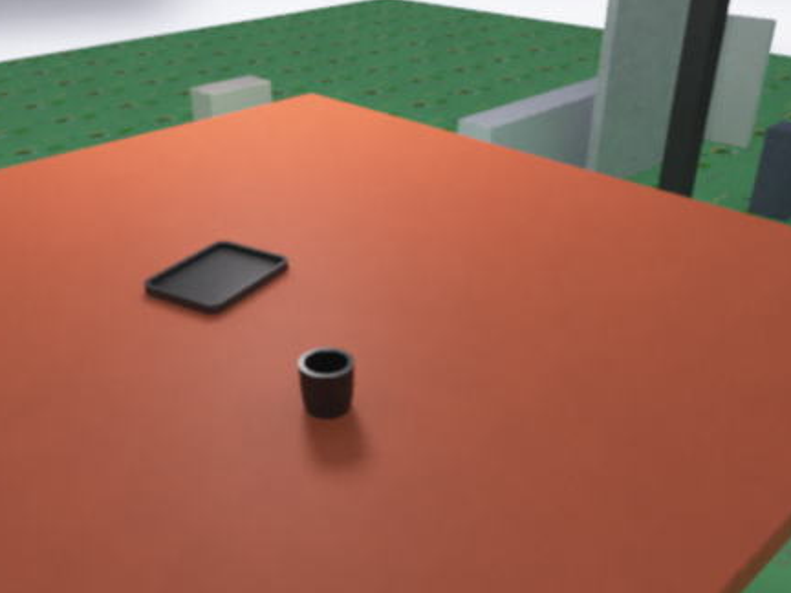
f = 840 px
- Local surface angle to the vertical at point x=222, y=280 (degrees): 90°
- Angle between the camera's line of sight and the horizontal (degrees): 28°
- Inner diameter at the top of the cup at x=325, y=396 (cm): 3.6 centimeters
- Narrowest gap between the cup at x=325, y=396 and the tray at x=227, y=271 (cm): 17.2 centimeters
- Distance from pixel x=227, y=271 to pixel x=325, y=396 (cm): 29.3 centimeters
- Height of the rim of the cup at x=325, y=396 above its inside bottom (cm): 3.9 centimeters
